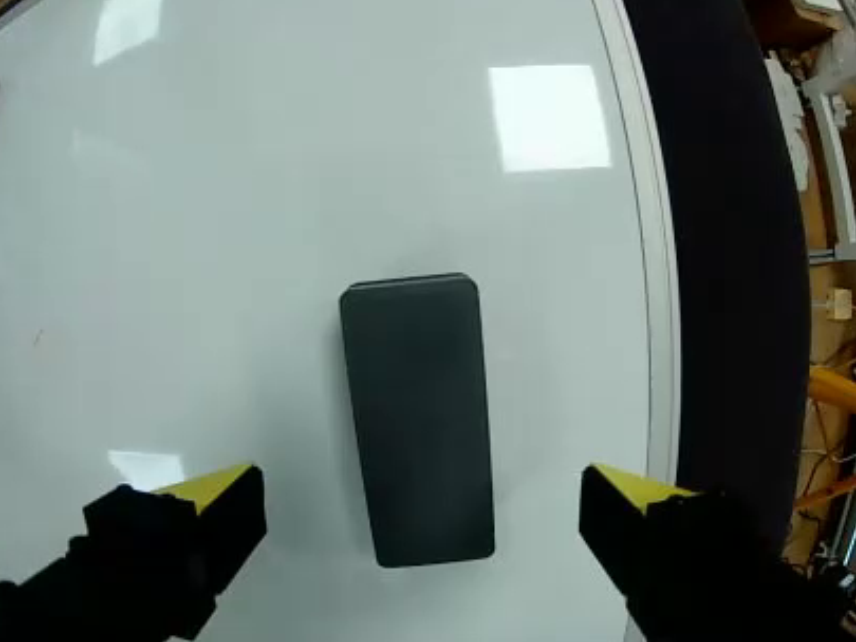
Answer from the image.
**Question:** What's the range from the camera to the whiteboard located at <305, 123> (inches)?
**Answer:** 7.1 inches

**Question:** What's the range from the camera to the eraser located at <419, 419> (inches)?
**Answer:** 5.9 inches

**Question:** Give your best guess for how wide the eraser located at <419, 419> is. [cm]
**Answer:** 4.6 centimeters

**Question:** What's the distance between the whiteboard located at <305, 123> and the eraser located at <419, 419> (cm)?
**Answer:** 13.4 centimeters

